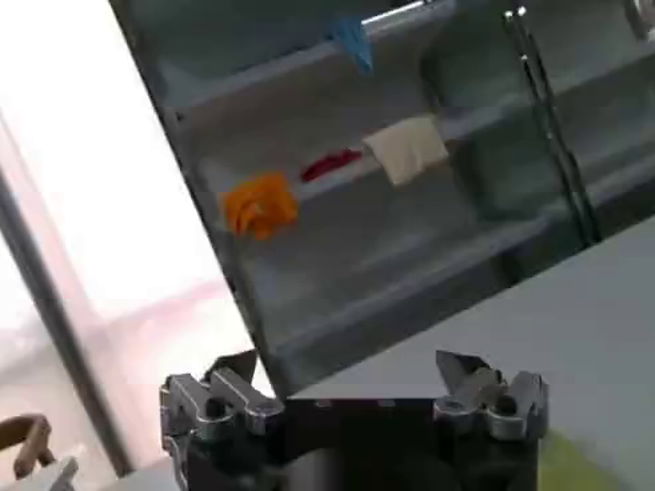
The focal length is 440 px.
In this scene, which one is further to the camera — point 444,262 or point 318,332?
point 444,262

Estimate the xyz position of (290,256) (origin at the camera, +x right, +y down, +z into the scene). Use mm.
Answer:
(-131, 40, 1538)

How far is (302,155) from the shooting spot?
1.57m

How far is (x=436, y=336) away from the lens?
633 millimetres

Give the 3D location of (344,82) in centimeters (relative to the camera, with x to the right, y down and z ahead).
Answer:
(5.9, -56.3, 152.3)

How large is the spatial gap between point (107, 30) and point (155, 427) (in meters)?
1.51

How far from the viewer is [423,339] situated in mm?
645

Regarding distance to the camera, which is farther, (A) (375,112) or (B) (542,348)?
(A) (375,112)

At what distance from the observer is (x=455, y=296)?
1.64 meters

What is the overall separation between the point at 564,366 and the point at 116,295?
62.98 inches

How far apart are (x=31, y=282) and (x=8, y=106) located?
64.9 cm

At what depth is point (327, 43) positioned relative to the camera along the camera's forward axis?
1.22 m

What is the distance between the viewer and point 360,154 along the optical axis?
132.6 centimetres

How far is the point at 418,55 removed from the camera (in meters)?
1.58

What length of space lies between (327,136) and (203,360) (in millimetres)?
973

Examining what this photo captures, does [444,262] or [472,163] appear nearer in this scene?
[444,262]

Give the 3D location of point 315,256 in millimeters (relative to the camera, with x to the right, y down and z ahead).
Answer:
(-43, 40, 1555)

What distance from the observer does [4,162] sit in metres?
1.59

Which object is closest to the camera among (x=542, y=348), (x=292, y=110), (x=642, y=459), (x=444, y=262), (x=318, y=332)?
(x=642, y=459)

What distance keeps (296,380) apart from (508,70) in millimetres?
1182

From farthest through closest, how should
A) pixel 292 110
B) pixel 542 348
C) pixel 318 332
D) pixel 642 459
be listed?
pixel 292 110, pixel 318 332, pixel 542 348, pixel 642 459

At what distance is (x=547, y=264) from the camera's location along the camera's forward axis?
65.84 inches

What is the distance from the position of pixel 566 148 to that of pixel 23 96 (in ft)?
6.01
